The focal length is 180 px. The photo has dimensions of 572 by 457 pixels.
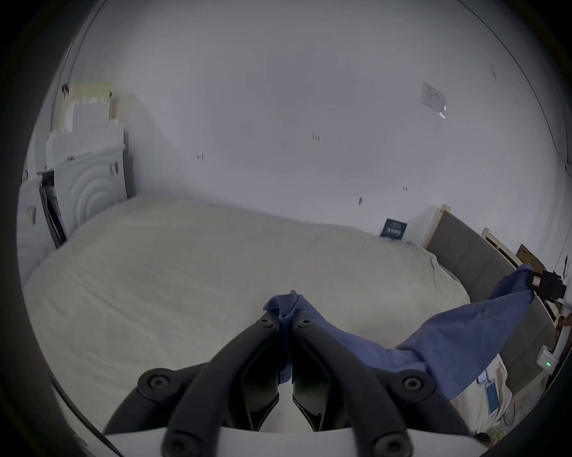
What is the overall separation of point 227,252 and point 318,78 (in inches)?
37.17

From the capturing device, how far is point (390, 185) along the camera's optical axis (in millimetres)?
922

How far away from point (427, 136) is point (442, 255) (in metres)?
0.72

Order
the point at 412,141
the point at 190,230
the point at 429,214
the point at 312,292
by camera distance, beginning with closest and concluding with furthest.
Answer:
the point at 312,292, the point at 190,230, the point at 412,141, the point at 429,214

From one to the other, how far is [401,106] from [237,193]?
3.574ft

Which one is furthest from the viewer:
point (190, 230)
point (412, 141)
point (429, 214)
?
point (429, 214)

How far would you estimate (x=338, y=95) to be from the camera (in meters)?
0.73

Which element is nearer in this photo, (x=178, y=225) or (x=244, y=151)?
(x=178, y=225)

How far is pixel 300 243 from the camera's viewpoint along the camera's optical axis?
0.77 m

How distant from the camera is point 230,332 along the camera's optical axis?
1.187ft

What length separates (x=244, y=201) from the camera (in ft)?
3.40

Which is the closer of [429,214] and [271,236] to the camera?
[271,236]

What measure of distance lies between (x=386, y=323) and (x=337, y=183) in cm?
74.7

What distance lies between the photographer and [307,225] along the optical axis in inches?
37.52

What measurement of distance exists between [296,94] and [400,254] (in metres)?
1.01

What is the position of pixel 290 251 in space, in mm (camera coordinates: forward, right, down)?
(701, 17, 93)

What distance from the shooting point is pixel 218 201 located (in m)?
1.05

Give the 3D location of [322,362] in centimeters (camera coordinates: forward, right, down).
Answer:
(5.9, 1.5, 5.5)

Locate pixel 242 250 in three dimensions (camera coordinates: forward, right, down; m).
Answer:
(0.647, -0.163, 0.083)

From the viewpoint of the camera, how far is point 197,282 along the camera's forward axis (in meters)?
0.47

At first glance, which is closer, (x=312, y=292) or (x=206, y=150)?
(x=312, y=292)

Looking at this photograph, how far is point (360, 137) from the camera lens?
0.82 m

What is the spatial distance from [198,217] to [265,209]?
0.40 metres
